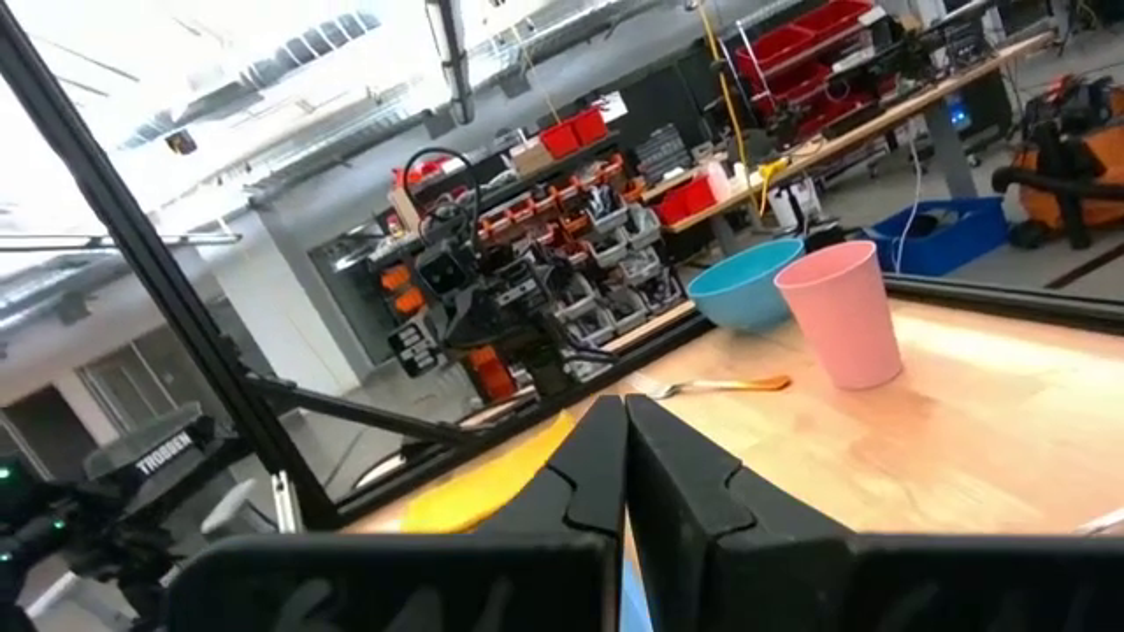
If you swept your gaze across the photo from one side edge to the other, which edge, right or left, should you start from to reach the pink cup as early as possible?
(A) left
(B) right
(B) right
If the bowl located at x=734, y=295 were pushed to the left in the image, would it end up nearer the photo's centre?
(A) yes
(B) no
(A) yes
